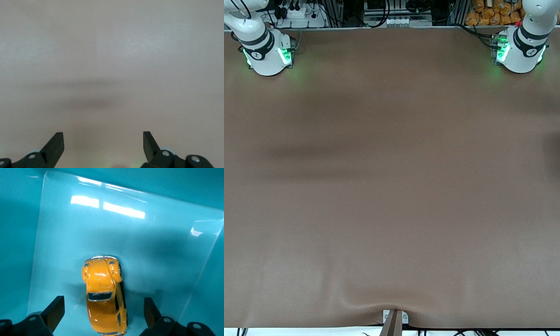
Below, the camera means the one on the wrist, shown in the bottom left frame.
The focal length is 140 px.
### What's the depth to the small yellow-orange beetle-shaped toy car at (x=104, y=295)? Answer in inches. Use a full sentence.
In camera coordinates, the small yellow-orange beetle-shaped toy car at (x=104, y=295) has a depth of 6.1 in.

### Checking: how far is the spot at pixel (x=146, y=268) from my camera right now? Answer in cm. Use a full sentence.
The camera is separated from the spot at pixel (x=146, y=268) by 17.6 cm.

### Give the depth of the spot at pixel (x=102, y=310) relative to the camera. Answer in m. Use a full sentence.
Measured from the camera, the spot at pixel (x=102, y=310) is 0.154 m away.

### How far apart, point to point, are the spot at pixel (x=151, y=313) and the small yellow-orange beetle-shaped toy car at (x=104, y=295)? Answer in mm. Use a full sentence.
The segment joining the spot at pixel (x=151, y=313) and the small yellow-orange beetle-shaped toy car at (x=104, y=295) has a length of 57 mm.

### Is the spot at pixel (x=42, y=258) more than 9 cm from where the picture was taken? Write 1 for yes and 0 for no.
1

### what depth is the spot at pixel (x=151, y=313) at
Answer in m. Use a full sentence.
The depth of the spot at pixel (x=151, y=313) is 0.119 m.

